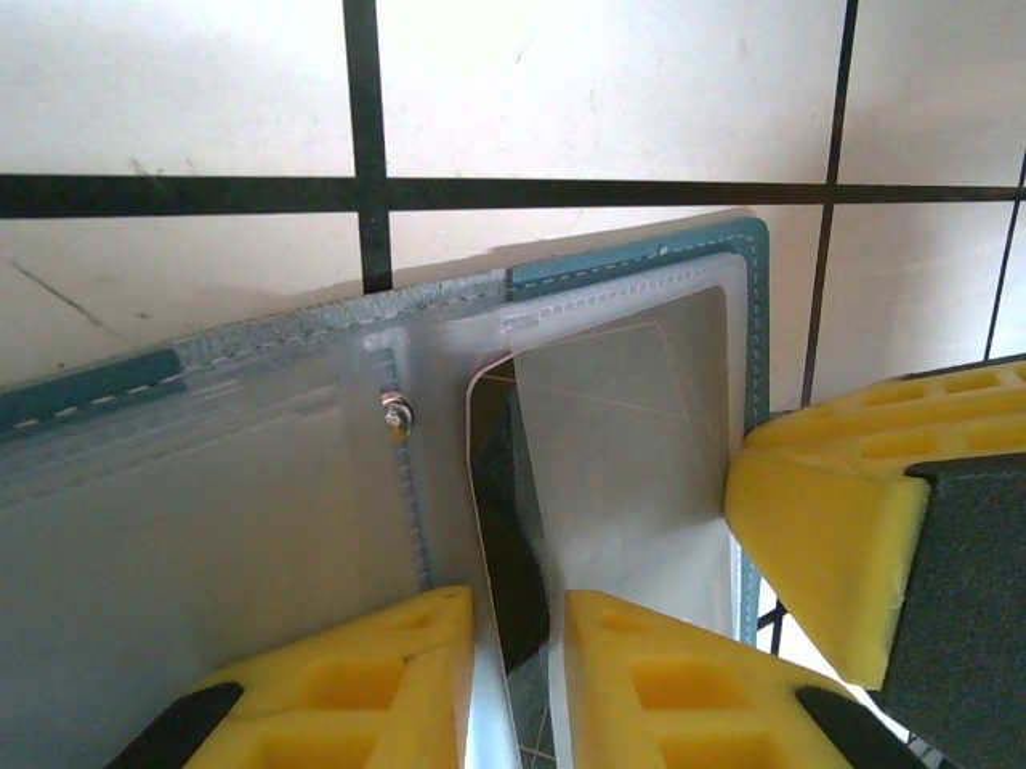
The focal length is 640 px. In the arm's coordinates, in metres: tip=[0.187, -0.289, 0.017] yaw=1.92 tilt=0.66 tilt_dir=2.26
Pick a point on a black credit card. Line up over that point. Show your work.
Black credit card: pixel (502, 529)
Going straight down, the gripper lands at: (504, 606)
Offset right in the image ≈ 0.000 m
Offset up in the image ≈ 0.013 m
Image right, in the arm's axes = (cos(yaw), sin(yaw)) = (cos(1.92), sin(1.92)) = (-0.342, 0.940)
Image up, in the arm's axes = (-sin(yaw), cos(yaw)) = (-0.940, -0.342)
Move = offset right × image right + offset up × image up = 0.000 × (-0.342, 0.940) + 0.013 × (-0.940, -0.342) = (-0.012, -0.004) m
Goal = tip + move = (0.187, -0.289) + (-0.012, -0.004) = (0.175, -0.293) m
Length of the move = √((-0.012)² + (-0.004)²) = 0.013 m
Lined up before moving (within 0.02 m)? 0.013 < 0.02, so yes
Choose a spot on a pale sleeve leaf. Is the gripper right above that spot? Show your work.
Pale sleeve leaf: pixel (624, 449)
Going straight down, the gripper lands at: (504, 606)
Offset right in the image ≈ 0.026 m
Offset up in the image ≈ 0.020 m
Image right, in the arm's axes = (cos(yaw), sin(yaw)) = (cos(1.92), sin(1.92)) = (-0.342, 0.940)
Image up, in the arm's axes = (-sin(yaw), cos(yaw)) = (-0.940, -0.342)
Move = offset right × image right + offset up × image up = 0.026 × (-0.342, 0.940) + 0.020 × (-0.940, -0.342) = (-0.028, 0.018) m
Goal = tip + move = (0.187, -0.289) + (-0.028, 0.018) = (0.159, -0.271) m
Length of the move = √((-0.028)² + 0.018²) = 0.033 m
Lined up (within 0.02 m)? 0.033 ≥ 0.02, so no
